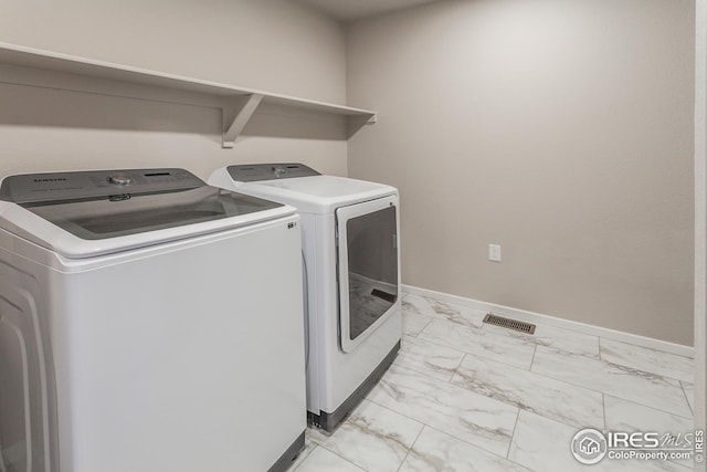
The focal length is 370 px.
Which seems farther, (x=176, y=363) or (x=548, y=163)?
(x=548, y=163)

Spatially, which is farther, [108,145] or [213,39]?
[213,39]

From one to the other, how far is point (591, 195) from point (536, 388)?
1.19 m

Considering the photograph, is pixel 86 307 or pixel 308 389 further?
pixel 308 389

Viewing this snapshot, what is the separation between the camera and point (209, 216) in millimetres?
1159

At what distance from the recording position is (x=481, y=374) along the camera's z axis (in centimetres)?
196

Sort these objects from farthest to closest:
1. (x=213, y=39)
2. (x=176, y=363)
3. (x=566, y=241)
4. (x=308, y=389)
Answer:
1. (x=566, y=241)
2. (x=213, y=39)
3. (x=308, y=389)
4. (x=176, y=363)

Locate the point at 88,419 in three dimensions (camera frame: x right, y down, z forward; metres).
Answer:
(-0.56, 0.39, 0.78)

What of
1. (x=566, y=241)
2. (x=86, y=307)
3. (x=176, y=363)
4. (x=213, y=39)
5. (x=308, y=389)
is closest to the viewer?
(x=86, y=307)

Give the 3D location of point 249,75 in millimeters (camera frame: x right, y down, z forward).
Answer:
(-618, -949, 2186)

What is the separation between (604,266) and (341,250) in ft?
5.72

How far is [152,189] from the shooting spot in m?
1.44

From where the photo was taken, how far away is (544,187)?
2352 mm

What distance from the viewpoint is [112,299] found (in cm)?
81

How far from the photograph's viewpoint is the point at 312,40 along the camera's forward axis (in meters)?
2.65

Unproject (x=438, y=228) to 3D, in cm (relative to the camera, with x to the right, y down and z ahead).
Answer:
(64, -6, 281)

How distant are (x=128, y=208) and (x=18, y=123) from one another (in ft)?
2.01

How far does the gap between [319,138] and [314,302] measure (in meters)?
1.67

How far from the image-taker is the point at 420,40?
8.72 feet

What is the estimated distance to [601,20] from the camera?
2.05m

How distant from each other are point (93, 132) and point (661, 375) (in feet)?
9.67

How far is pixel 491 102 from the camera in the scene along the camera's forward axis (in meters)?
2.45

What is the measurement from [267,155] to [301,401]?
5.04 feet
